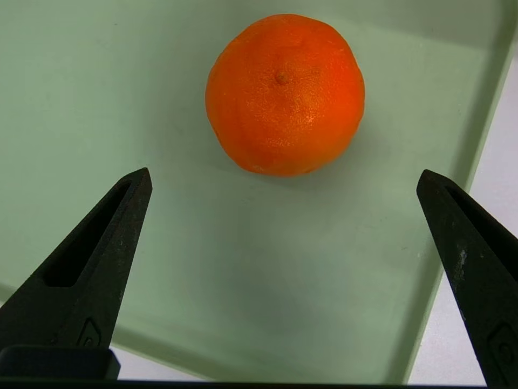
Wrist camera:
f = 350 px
For a two-finger grasp, how wide is the mandarin near (284, 94)? Answer: About 0.066 m.
Give the depth of the mandarin near (284, 94) relative to the camera. Answer: About 0.138 m.
